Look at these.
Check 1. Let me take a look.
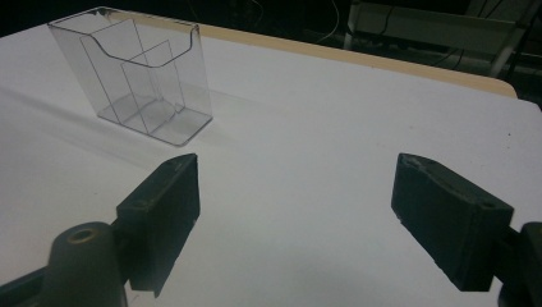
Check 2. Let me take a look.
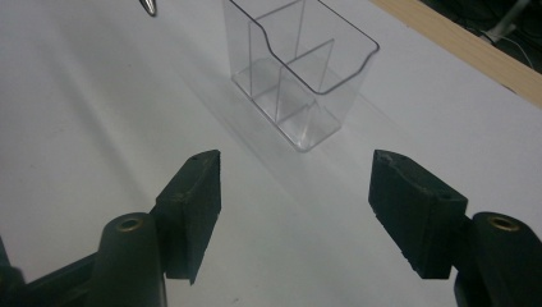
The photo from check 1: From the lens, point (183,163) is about 86 millimetres away.
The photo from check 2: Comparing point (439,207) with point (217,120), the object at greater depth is point (217,120).
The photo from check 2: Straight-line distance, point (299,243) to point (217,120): 144 millimetres.
